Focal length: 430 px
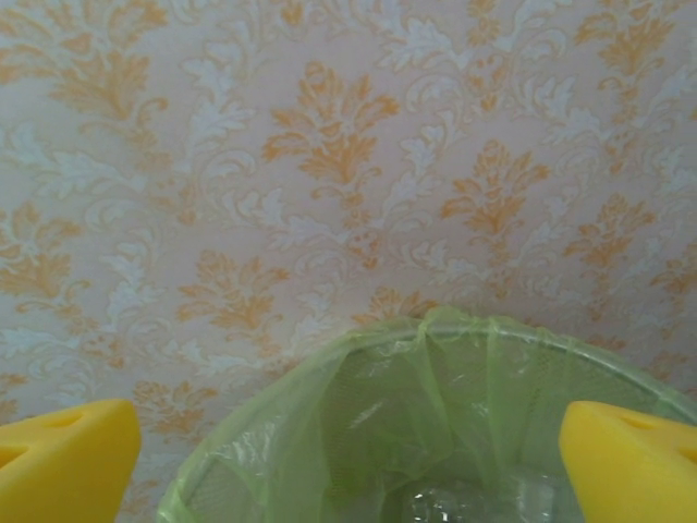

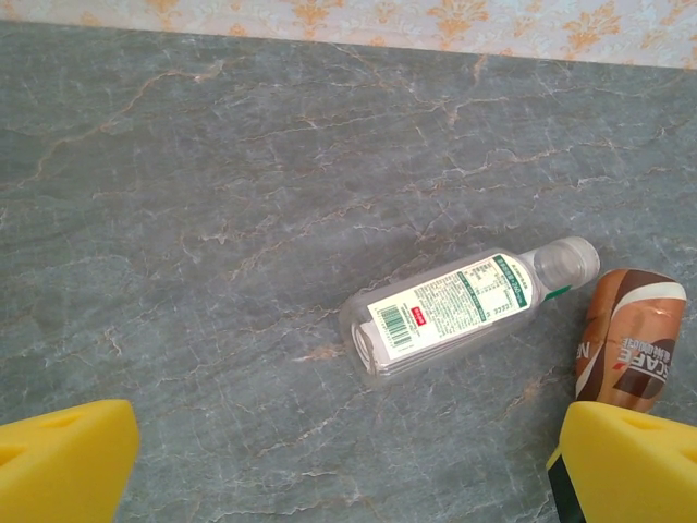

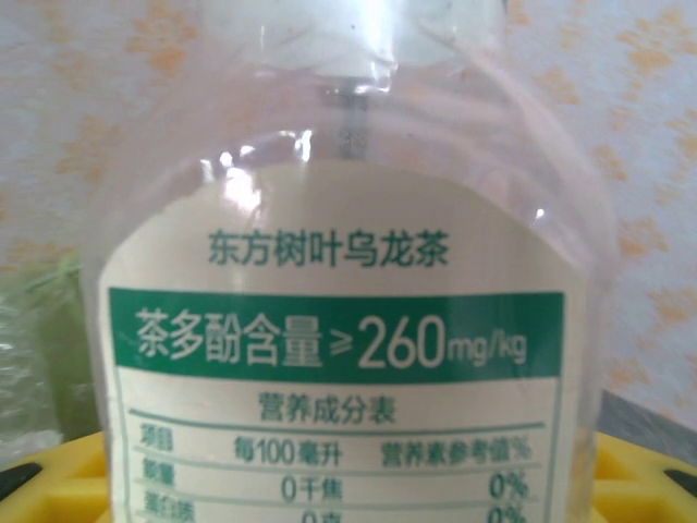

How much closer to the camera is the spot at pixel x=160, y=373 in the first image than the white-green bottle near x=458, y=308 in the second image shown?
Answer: 1.9 inches
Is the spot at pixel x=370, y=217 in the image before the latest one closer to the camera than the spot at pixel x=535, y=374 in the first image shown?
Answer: No
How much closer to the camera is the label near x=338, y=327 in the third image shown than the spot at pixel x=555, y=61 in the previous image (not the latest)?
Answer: 15.9 inches
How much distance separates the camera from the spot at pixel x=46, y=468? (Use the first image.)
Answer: 2.6 inches
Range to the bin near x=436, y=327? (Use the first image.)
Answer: 9.4 inches
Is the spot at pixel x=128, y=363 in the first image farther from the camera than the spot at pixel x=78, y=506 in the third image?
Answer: Yes
